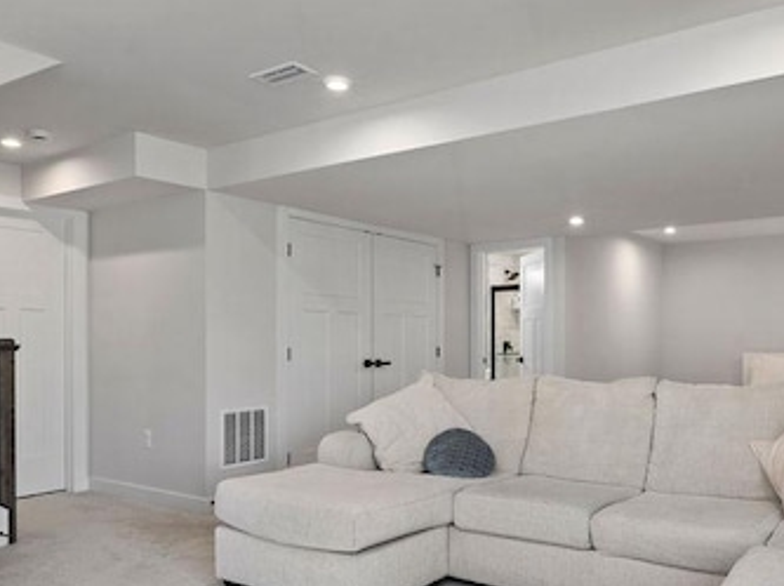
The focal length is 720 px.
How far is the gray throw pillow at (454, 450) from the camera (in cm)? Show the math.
Edges: (421, 458), (496, 457)
Real span ≈ 35.9 cm
Span in pixels = sqrt((496 - 421)^2 + (458 - 457)^2) = 75 px
Depth = focal length * real span / span in pixels = 720 * 35.9 / 75 = 344.6 cm
